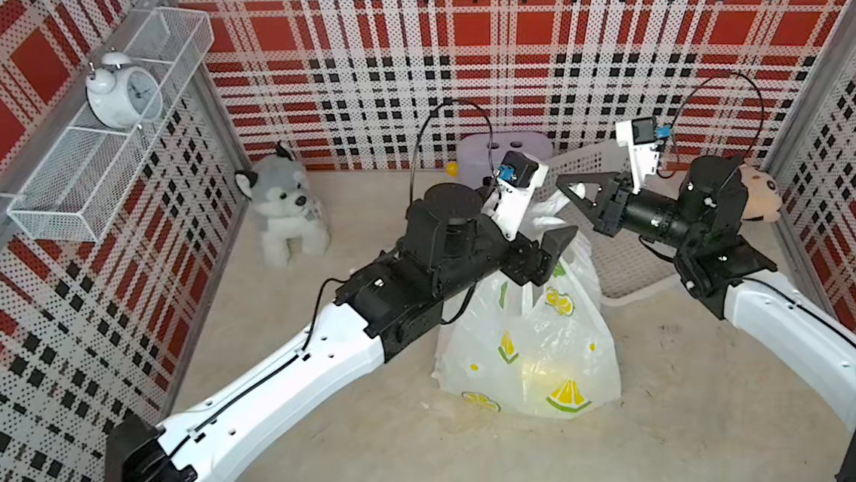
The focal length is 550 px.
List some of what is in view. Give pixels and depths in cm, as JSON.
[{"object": "grey husky plush toy", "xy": [293, 218], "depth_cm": 100.9}, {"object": "white wire mesh shelf", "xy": [173, 44], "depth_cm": 91.9}]
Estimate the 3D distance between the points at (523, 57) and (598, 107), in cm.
20.9
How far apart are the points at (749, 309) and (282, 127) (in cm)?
98.1
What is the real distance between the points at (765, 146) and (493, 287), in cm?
81.6
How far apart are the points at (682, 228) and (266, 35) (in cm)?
81.1
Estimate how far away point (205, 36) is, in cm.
92.9
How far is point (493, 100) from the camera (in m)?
1.148
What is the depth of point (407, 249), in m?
0.536
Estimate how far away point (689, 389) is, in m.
0.921
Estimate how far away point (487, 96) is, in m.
1.143
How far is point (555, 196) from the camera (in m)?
0.749
